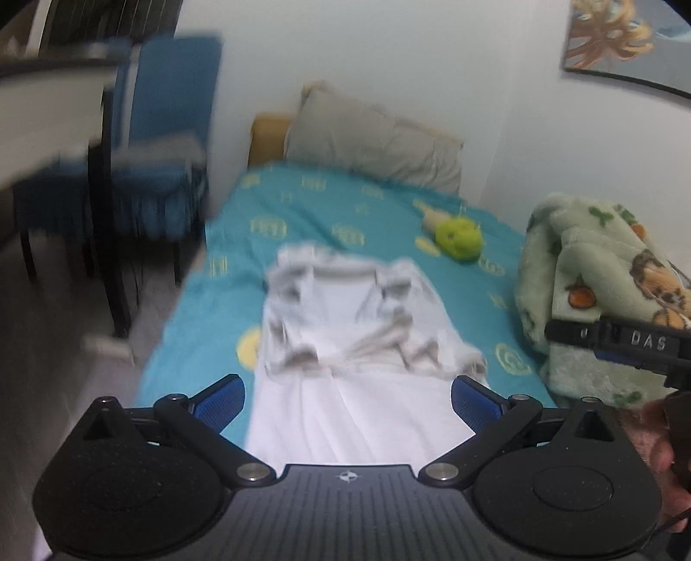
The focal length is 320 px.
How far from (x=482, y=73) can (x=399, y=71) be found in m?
0.405

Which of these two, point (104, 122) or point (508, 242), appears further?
point (508, 242)

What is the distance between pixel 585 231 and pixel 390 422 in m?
0.408

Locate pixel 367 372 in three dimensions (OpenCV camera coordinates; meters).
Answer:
(0.020, 0.074, 0.328)

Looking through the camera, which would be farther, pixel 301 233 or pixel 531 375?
pixel 301 233

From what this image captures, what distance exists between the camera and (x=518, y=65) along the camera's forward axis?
1.068 metres

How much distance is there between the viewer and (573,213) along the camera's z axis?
1.374 feet

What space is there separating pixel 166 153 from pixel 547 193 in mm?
1408

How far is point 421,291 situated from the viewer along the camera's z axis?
1.656 ft

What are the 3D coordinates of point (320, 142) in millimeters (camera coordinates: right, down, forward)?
(-98, -554, 1031)

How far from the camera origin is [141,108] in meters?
0.911

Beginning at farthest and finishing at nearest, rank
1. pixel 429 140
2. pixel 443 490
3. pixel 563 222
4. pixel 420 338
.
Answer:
1. pixel 429 140
2. pixel 563 222
3. pixel 420 338
4. pixel 443 490

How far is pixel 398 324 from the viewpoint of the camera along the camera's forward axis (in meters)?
0.340

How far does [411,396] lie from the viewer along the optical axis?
0.323 metres

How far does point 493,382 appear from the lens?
15.53 inches

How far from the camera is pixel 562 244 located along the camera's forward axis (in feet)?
1.466

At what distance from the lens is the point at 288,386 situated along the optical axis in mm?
308

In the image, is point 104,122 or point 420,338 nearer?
point 420,338

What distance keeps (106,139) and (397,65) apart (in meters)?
1.110

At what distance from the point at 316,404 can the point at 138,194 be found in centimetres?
89.6

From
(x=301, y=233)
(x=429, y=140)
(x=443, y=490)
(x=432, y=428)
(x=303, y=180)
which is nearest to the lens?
(x=443, y=490)

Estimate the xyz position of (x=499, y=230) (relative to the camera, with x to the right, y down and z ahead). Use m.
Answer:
(0.542, -0.253, 1.057)

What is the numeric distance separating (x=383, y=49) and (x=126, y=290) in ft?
4.398
